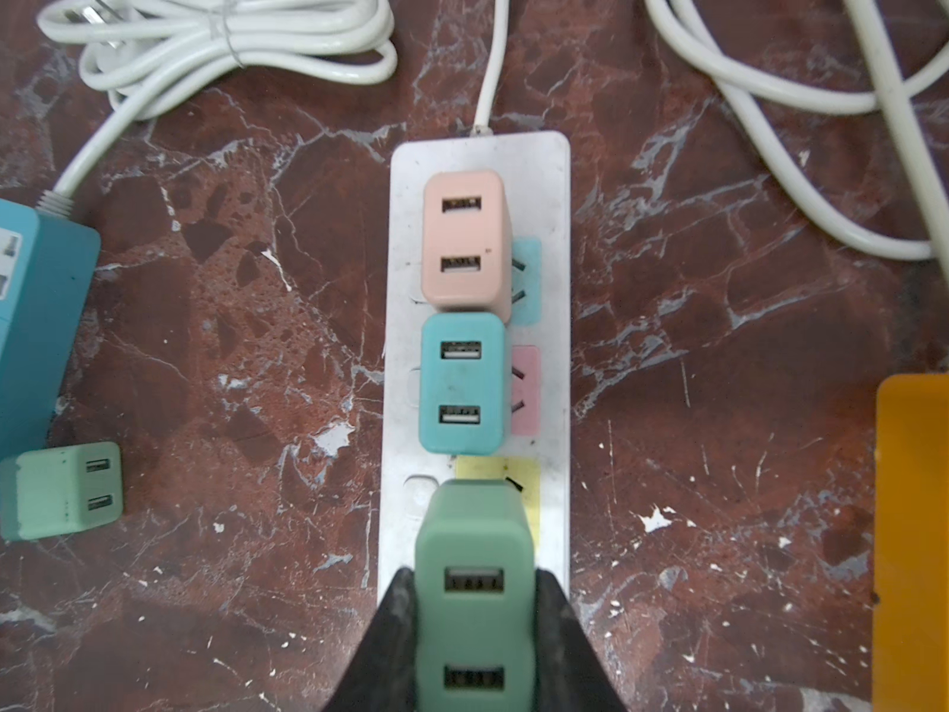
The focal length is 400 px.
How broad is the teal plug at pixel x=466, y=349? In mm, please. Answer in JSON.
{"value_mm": 27}
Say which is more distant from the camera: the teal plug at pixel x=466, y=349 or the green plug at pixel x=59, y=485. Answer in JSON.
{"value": "green plug"}
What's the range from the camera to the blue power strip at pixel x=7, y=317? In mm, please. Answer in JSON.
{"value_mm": 207}
